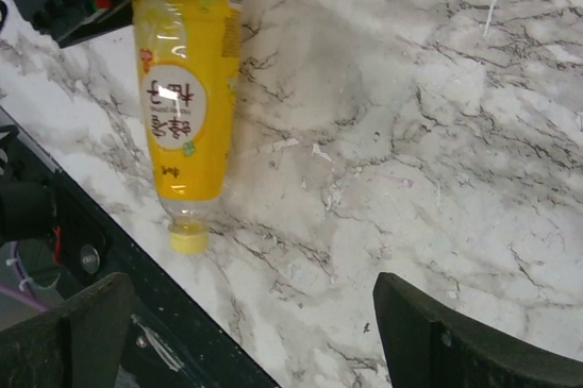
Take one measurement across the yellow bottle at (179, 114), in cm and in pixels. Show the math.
Real span ≈ 5.6 cm
Opposite edges: (143, 114), (232, 114)
Span in the image = 232 − 143 = 89 px
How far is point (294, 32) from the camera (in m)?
0.33
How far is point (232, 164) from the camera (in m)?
0.37
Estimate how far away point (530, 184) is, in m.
0.26
